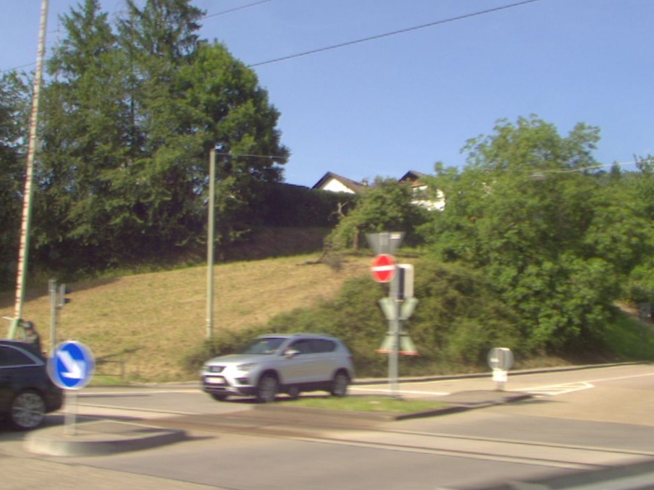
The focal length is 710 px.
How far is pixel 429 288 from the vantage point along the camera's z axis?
37252 mm

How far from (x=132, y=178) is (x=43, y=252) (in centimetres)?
893

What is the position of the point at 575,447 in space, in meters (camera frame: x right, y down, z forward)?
(3.48, 2.74, 10.06)

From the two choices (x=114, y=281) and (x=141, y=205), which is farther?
(x=141, y=205)

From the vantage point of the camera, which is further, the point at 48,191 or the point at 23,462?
the point at 48,191

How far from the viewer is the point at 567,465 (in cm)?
838

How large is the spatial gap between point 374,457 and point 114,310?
89.1ft

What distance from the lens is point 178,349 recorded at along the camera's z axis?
28498 millimetres

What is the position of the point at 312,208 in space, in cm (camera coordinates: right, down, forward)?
(-119, -261, 5551)

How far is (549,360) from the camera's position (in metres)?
41.2

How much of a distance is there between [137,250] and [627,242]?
98.7 feet

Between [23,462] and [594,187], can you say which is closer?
[23,462]

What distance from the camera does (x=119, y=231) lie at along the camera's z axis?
45.0m

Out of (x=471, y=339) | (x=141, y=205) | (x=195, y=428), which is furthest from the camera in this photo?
(x=141, y=205)

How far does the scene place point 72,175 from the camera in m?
45.0

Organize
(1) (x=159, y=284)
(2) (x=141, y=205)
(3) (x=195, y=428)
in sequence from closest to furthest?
(3) (x=195, y=428)
(1) (x=159, y=284)
(2) (x=141, y=205)

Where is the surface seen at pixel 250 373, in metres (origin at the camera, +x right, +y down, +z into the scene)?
(-1.71, 2.75, 15.59)

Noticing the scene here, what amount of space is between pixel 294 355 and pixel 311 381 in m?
0.96

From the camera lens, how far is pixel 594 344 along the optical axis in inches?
1830

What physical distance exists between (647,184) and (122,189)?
1915 inches

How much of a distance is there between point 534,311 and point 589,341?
6120 mm

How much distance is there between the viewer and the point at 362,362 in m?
30.4

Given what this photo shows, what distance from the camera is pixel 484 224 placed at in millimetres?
42995
